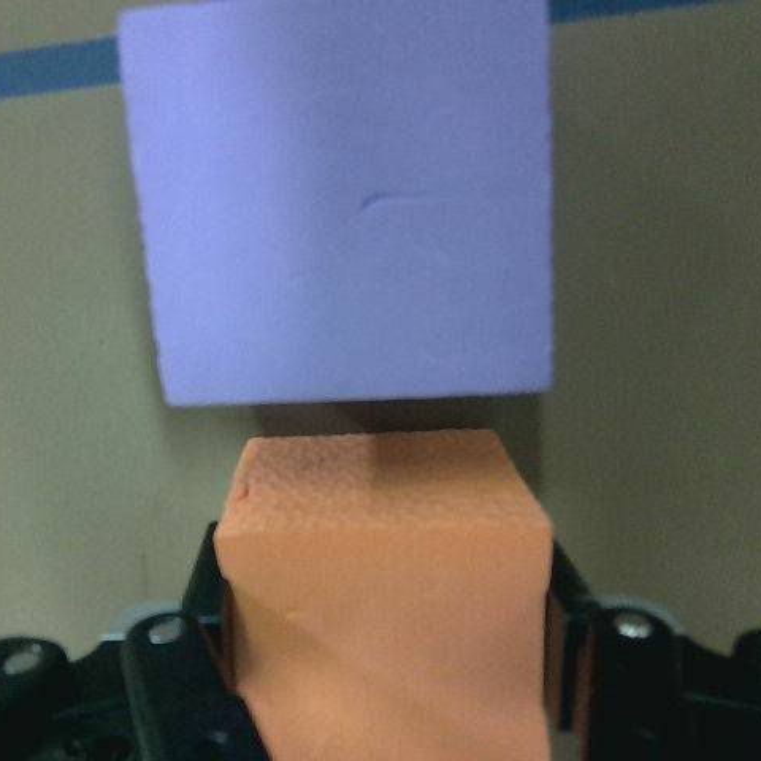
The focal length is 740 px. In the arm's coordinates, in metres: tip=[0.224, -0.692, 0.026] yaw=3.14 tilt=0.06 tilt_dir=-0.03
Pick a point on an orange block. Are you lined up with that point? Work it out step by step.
Orange block: at (384, 558)
Going straight down, the gripper lands at: (378, 558)
Error right in the image ≈ 0.002 m
Error up in the image ≈ 0.015 m
Image right, in the arm's axes = (cos(yaw), sin(yaw)) = (cos(3.14), sin(3.14)) = (-1.000, 0.002)
Image up, in the arm's axes = (-sin(yaw), cos(yaw)) = (-0.002, -1.000)
Move = error right × image right + error up × image up = 0.002 × (-1.000, 0.002) + 0.015 × (-0.002, -1.000) = (-0.002, -0.015) m
New position = tip + move = (0.224, -0.692) + (-0.002, -0.015) = (0.222, -0.707) m
Distance to move = √((-0.002)² + (-0.015)²) = 0.015 m
Lined up (within 0.02 m)? 0.015 < 0.02, so yes
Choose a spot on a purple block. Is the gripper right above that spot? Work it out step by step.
Purple block: at (341, 157)
Going straight down, the gripper lands at: (378, 558)
Error right in the image ≈ -0.004 m
Error up in the image ≈ 0.080 m
Image right, in the arm's axes = (cos(yaw), sin(yaw)) = (cos(3.14), sin(3.14)) = (-1.000, 0.002)
Image up, in the arm's axes = (-sin(yaw), cos(yaw)) = (-0.002, -1.000)
Move = error right × image right + error up × image up = -0.004 × (-1.000, 0.002) + 0.080 × (-0.002, -1.000) = (0.004, -0.080) m
New position = tip + move = (0.224, -0.692) + (0.004, -0.080) = (0.228, -0.772) m
Distance to move = √(0.004² + (-0.080)²) = 0.080 m
Lined up (within 0.02 m)? 0.080 ≥ 0.02, so no
